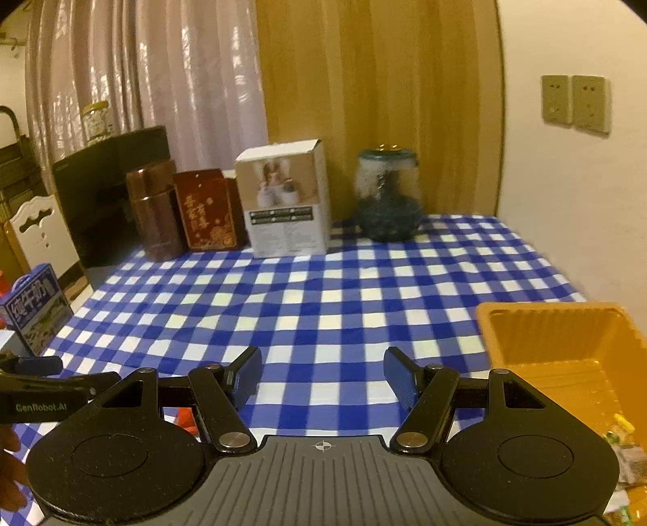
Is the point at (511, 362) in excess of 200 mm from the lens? Yes
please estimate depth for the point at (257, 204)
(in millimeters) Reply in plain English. The depth is 493 mm.
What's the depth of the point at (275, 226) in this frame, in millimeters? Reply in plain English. That's 510 mm.
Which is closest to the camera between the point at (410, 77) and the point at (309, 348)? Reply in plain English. I'd say the point at (309, 348).
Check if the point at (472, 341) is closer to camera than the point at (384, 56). Yes
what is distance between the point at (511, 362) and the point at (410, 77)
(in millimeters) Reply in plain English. That's roughly 532 mm.
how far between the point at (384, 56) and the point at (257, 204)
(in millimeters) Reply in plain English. About 384 mm, straight-line.
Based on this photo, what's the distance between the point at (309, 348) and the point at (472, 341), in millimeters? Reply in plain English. About 192 mm.
